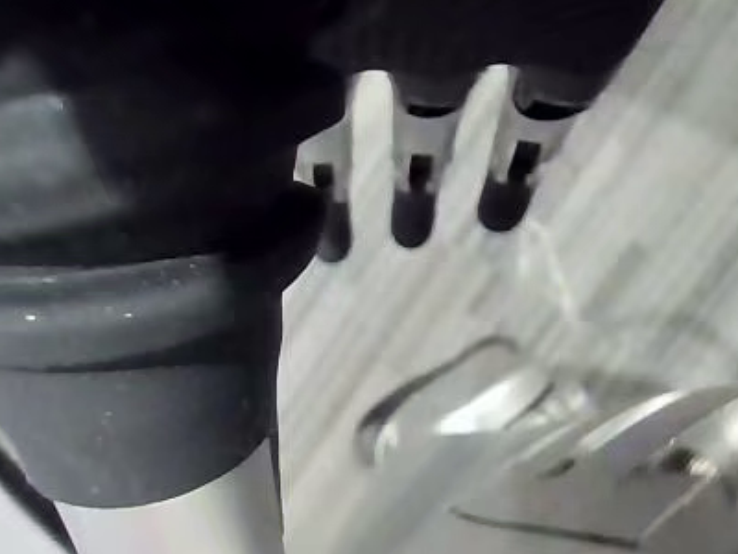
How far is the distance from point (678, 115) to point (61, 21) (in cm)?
60.8

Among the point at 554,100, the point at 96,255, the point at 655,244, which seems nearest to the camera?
the point at 96,255

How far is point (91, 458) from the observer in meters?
0.061

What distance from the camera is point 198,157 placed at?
51 millimetres

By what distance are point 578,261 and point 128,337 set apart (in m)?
0.549

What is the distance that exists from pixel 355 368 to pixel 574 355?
22.4 cm

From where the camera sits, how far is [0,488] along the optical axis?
662mm

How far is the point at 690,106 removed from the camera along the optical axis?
1.781 ft

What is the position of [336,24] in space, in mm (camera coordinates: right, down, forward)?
(-3, -26, 61)

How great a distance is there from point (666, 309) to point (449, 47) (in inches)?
20.14

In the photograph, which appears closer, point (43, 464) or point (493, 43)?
point (43, 464)

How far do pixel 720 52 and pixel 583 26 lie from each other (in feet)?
1.836

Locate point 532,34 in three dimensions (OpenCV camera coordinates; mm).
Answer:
(26, -39, 94)

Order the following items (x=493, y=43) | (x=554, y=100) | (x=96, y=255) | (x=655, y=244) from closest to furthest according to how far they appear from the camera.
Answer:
(x=96, y=255) → (x=493, y=43) → (x=554, y=100) → (x=655, y=244)

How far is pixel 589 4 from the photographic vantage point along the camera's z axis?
9.0 cm

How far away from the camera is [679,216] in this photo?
53.3 cm

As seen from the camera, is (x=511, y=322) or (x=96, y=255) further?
(x=511, y=322)

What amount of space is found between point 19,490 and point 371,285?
1.665 ft

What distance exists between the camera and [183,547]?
70 mm

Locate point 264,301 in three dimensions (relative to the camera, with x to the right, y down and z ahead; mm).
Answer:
(-11, 3, 61)

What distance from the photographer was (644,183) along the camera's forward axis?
54.5cm

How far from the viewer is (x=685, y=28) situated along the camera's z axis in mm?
552
